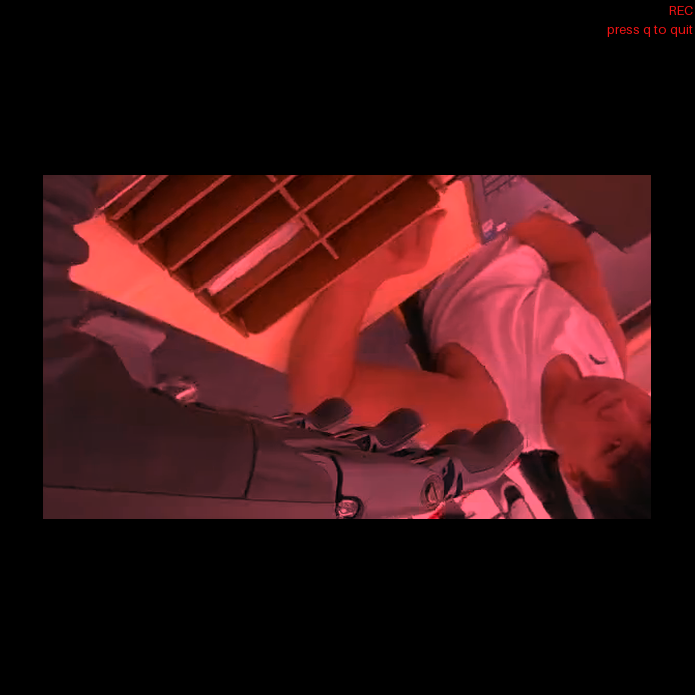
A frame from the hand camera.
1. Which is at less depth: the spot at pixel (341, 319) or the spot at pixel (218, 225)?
spot at pixel (218, 225)
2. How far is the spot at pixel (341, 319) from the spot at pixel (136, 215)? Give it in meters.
0.314
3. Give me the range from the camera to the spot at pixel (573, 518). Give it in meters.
1.655
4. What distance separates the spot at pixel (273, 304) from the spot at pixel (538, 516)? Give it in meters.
1.696
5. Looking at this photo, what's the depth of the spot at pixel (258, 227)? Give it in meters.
0.339
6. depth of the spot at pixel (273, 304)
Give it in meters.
0.374
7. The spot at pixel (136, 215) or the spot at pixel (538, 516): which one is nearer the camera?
spot at pixel (136, 215)
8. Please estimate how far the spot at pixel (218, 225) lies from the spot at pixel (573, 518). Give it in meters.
1.798
